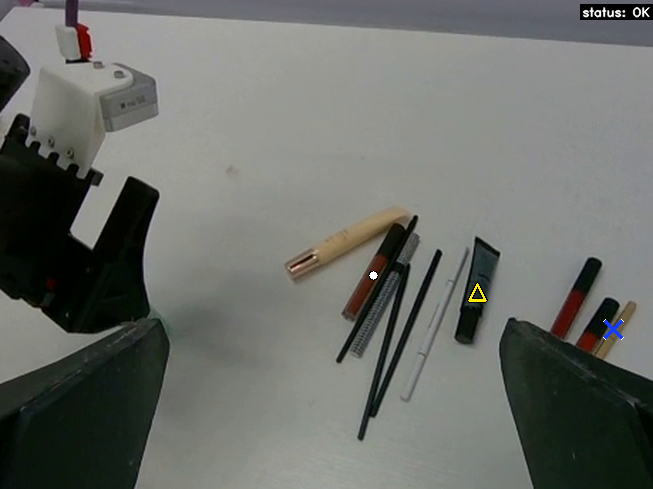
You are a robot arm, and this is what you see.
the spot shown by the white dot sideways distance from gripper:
right 0.04 metres
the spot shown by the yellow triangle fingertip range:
0.34 metres
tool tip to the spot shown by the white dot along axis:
0.23 metres
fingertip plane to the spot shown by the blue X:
0.16 metres
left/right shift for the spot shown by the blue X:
right 0.22 metres
